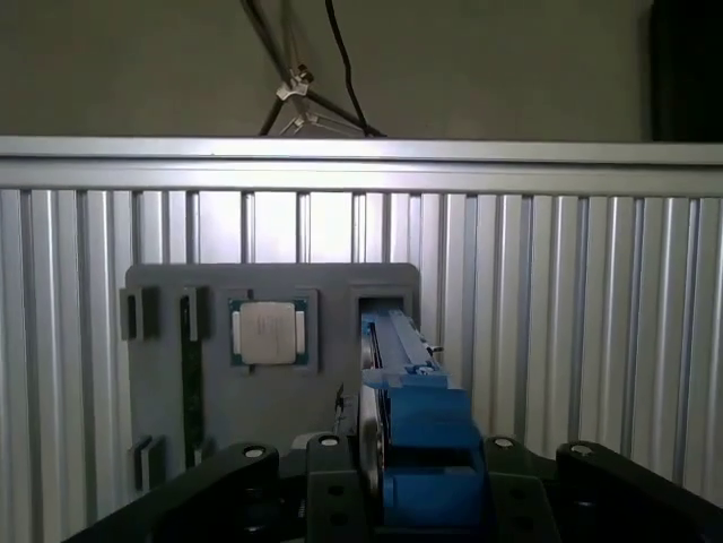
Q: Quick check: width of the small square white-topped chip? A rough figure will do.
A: 4 cm
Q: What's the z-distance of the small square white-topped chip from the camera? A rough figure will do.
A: 30 cm
